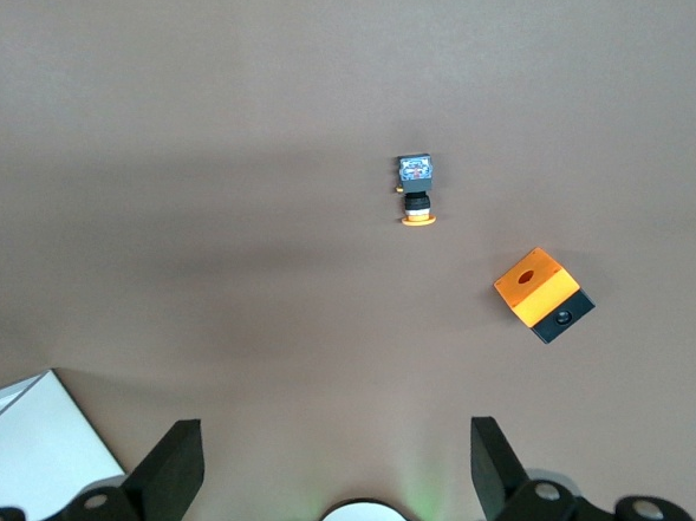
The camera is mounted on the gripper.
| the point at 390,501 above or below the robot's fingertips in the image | below |
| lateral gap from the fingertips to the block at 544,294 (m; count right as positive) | 0.207 |
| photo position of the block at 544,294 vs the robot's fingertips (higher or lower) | higher |
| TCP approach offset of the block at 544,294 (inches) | 13.1 |
